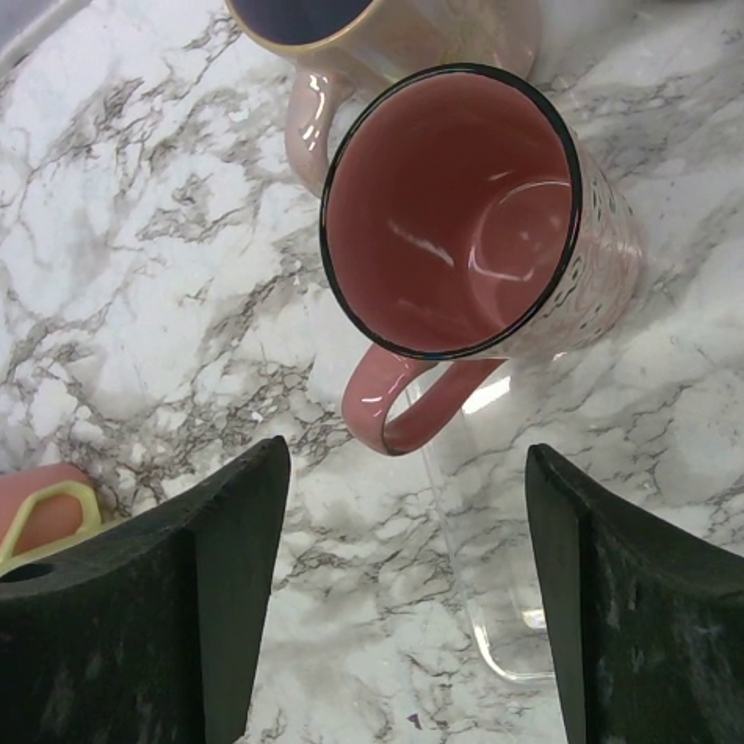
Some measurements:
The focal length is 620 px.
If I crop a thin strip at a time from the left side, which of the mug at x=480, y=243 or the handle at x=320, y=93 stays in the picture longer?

the mug

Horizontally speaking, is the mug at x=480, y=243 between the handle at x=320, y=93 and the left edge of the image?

no

